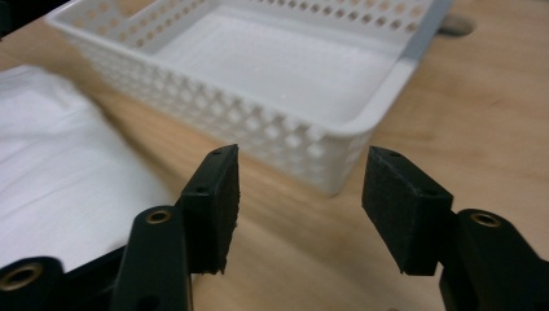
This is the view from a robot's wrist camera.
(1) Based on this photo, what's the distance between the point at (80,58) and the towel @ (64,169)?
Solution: About 8.3in
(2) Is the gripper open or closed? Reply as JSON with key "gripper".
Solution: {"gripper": "open"}
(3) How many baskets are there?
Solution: There is one basket.
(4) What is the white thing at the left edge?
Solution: It is a piece of white cloth.
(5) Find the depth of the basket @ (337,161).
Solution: About 6.5in
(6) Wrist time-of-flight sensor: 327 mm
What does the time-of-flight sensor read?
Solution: The time-of-flight sensor reads 327 mm.
